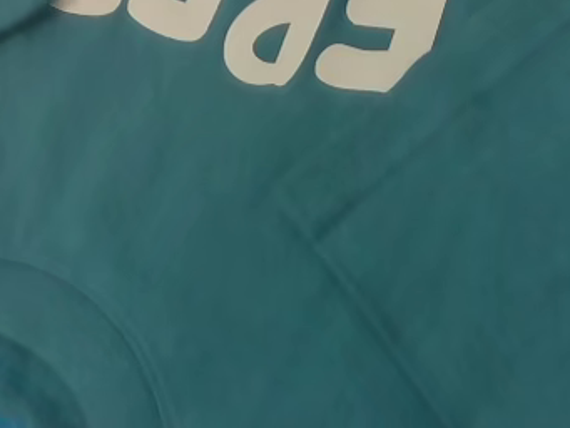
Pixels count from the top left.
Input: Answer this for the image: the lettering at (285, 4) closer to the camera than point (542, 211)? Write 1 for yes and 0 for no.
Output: 0
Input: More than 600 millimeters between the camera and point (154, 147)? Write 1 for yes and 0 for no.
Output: 0
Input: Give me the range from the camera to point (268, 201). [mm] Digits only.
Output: 302
